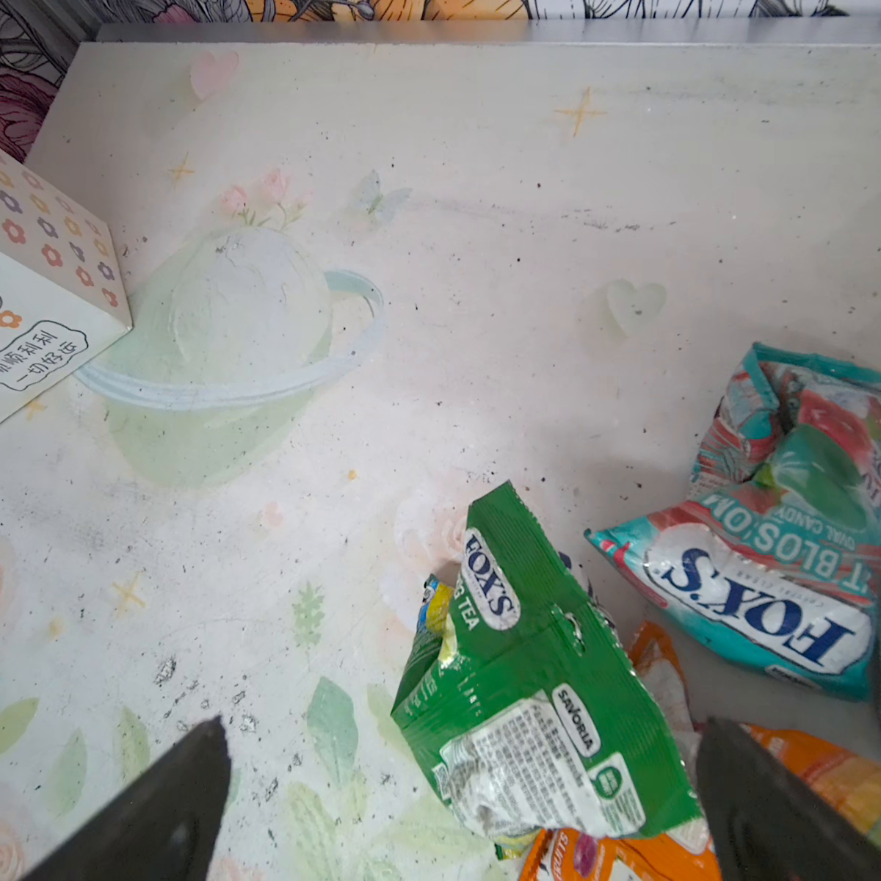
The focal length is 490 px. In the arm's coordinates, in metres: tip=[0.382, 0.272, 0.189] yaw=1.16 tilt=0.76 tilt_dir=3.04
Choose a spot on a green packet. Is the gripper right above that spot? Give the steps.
Green packet: at (528, 717)
Spot straight below the gripper: (524, 680)
Gap right in the picture ≈ 0.002 m
Gap up in the picture ≈ -0.011 m
Picture right, in the arm's axes = (cos(yaw), sin(yaw)) = (cos(1.16), sin(1.16)) = (0.399, 0.917)
Picture up, in the arm's axes = (-sin(yaw), cos(yaw)) = (-0.917, 0.399)
Move = gap right × picture right + gap up × picture up = 0.002 × (0.399, 0.917) + (-0.011) × (-0.917, 0.399) = (0.011, -0.003) m
Target = tip + move = (0.382, 0.272) + (0.011, -0.003) = (0.393, 0.269) m
Length of the move = √(0.011² + (-0.003)²) = 0.011 m
Lined up (within 0.02 m)? 0.011 < 0.02, so yes
